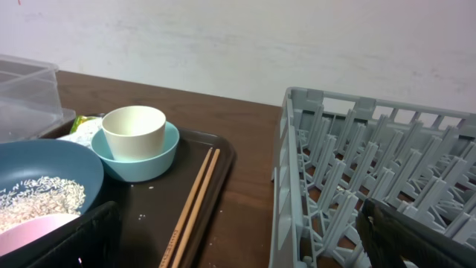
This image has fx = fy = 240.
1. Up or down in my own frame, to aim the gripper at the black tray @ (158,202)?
For pointing at the black tray @ (158,202), the required vertical shift in the end effector's frame is down.
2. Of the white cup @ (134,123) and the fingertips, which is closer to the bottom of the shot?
The fingertips are closer to the bottom edge than the white cup @ (134,123).
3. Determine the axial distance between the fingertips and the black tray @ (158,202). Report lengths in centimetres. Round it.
Around 17 cm forward.
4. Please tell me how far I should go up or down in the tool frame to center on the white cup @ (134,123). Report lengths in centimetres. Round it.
The gripper's vertical error to the white cup @ (134,123), expressed in its own frame, is 5 cm down.
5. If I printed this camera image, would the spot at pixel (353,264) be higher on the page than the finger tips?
No.
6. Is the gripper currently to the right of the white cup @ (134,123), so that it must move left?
yes
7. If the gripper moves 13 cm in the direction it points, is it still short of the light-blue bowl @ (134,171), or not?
yes
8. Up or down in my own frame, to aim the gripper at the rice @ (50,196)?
In gripper coordinates, the vertical direction toward the rice @ (50,196) is down.
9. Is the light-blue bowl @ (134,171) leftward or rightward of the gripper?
The answer is left.
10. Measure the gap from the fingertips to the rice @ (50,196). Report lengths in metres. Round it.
Looks like 0.30 m.
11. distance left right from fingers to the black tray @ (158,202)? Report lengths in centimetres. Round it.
Estimate: 10 cm to the left.
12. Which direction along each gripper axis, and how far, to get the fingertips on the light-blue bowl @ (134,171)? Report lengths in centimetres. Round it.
Move 13 cm to the left, 10 cm down and 18 cm forward.
